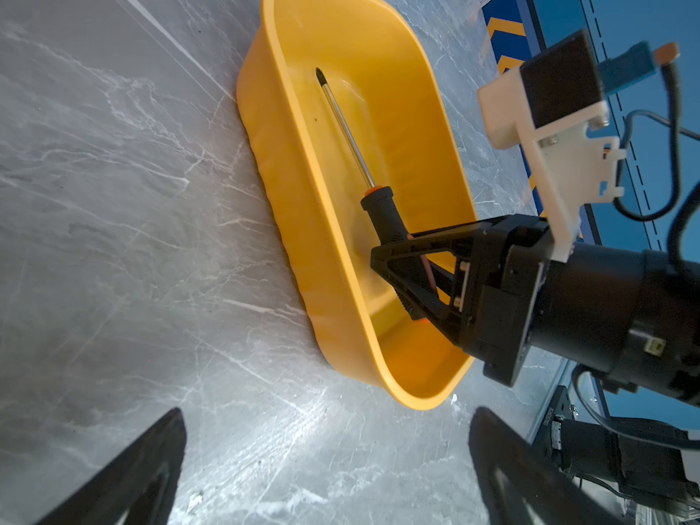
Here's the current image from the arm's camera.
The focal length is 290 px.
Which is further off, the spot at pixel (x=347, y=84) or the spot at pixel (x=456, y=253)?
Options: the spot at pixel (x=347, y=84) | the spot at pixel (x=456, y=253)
the spot at pixel (x=347, y=84)
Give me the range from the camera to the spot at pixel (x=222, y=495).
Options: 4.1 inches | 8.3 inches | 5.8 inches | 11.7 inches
5.8 inches
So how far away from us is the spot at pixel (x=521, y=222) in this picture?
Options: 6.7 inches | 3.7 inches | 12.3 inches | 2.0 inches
6.7 inches
